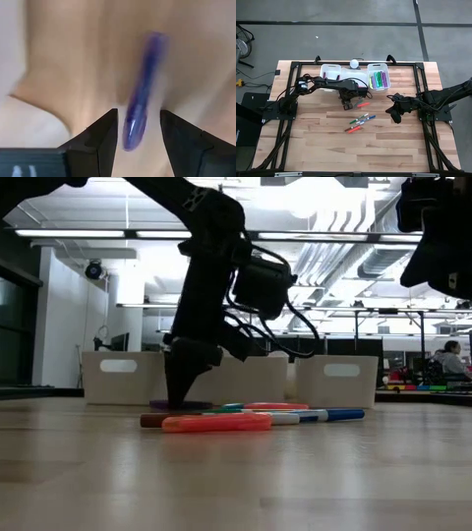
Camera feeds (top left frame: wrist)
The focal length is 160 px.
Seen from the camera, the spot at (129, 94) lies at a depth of 106 millimetres.
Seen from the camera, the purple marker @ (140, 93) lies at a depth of 103 millimetres.
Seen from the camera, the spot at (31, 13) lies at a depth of 94 millimetres.
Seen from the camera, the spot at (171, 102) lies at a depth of 100 millimetres.
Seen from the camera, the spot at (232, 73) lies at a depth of 81 millimetres.
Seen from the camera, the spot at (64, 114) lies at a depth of 131 millimetres.
